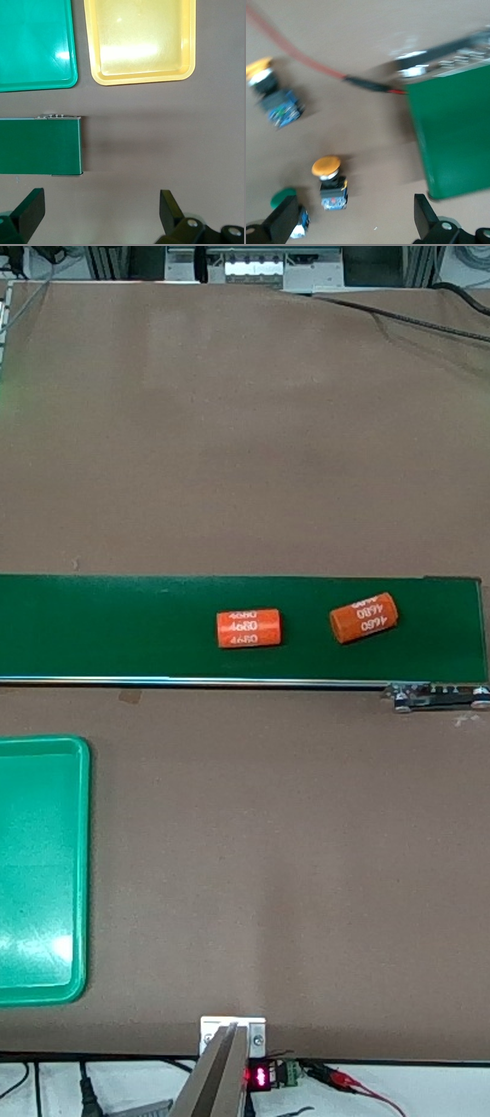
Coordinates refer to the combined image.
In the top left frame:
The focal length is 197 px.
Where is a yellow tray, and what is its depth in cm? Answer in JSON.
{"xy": [141, 79], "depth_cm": 51.1}
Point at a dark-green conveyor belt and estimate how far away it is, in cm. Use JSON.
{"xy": [14, 145], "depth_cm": 50.2}
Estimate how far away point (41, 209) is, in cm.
14.5
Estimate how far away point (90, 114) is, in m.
0.552
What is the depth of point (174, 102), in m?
0.541
